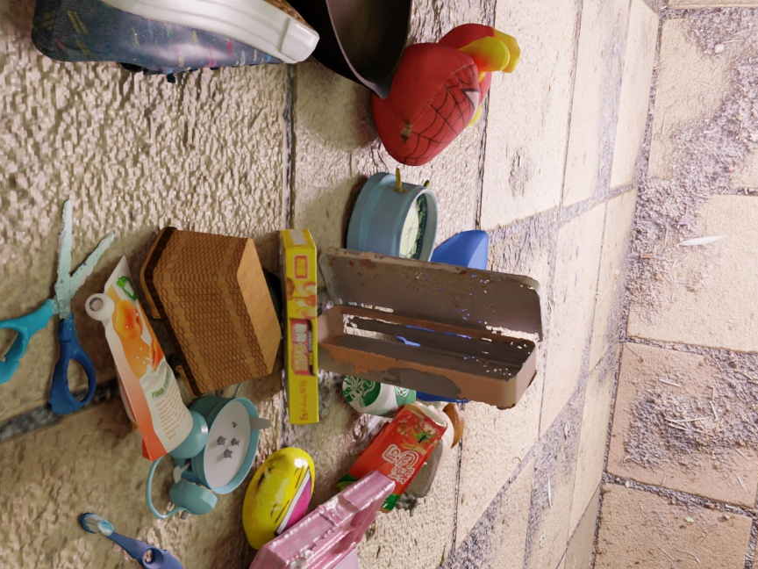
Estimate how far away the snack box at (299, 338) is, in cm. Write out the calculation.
Edge pixels: (298, 229), (305, 424)
Real size ≈ 16.5 cm
Size in the image = √((305 - 298)² + (424 - 229)²) = 195 px
Focal length ≈ 810 px
Distance from the camera = focal length · real size / size in the image = 810 · 16.5 / 195 = 68.5 cm
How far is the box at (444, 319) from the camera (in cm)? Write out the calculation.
Edge pixels: (317, 317), (537, 350)
Real size ≈ 19.8 cm
Size in the image = √((537 - 317)² + (350 - 317)²) = 222 px
Distance from the camera = focal length · real size / size in the image = 810 · 19.8 / 222 = 72.2 cm
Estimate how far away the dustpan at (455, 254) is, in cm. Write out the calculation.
Edge pixels: (462, 231), (443, 401)
Real size ≈ 21.4 cm
Size in the image = √((462 - 443)² + (401 - 231)²) = 171 px
Distance from the camera = focal length · real size / size in the image = 810 · 21.4 / 171 = 101.4 cm
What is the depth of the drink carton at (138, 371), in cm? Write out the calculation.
Edge pixels: (107, 279), (175, 449)
Real size ≈ 11.8 cm
Size in the image = √((175 - 107)² + (449 - 279)²) = 183 px
Distance from the camera = focal length · real size / size in the image = 810 · 11.8 / 183 = 52.2 cm
